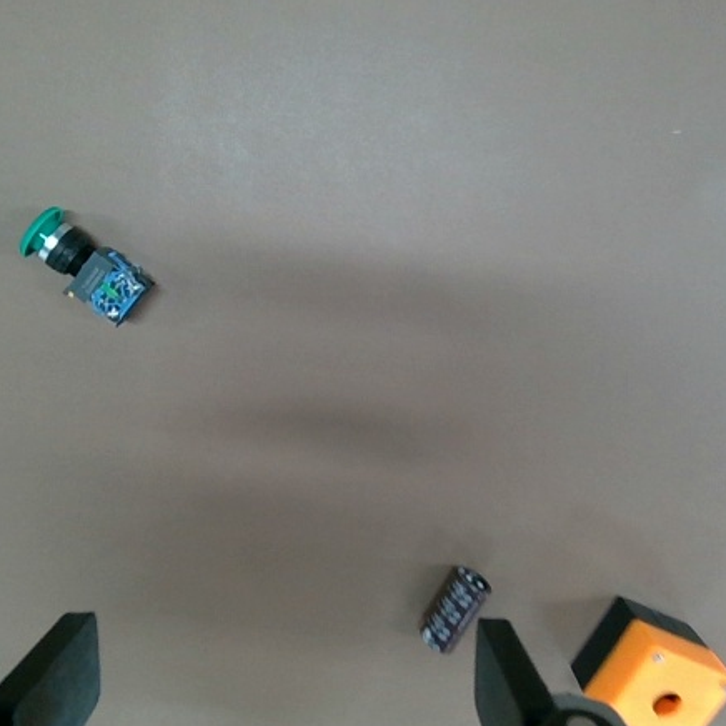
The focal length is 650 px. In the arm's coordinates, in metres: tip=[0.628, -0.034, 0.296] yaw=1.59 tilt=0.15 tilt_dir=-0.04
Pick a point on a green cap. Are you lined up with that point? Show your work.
Green cap: at (49, 220)
Going straight down, the gripper lands at: (319, 370)
Gap right in the image ≈ -0.166 m
Gap up in the image ≈ 0.102 m
Image right, in the arm's axes = (cos(yaw), sin(yaw)) = (cos(1.59), sin(1.59)) = (-0.019, 1.000)
Image up, in the arm's axes = (-sin(yaw), cos(yaw)) = (-1.000, -0.019)
Move = gap right × image right + gap up × image up = -0.166 × (-0.019, 1.000) + 0.102 × (-1.000, -0.019) = (-0.099, -0.168) m
Target = tip + move = (0.628, -0.034) + (-0.099, -0.168) = (0.529, -0.202) m
Length of the move = √((-0.099)² + (-0.168)²) = 0.195 m
Lined up (within 0.02 m)? 0.195 ≥ 0.02, so no
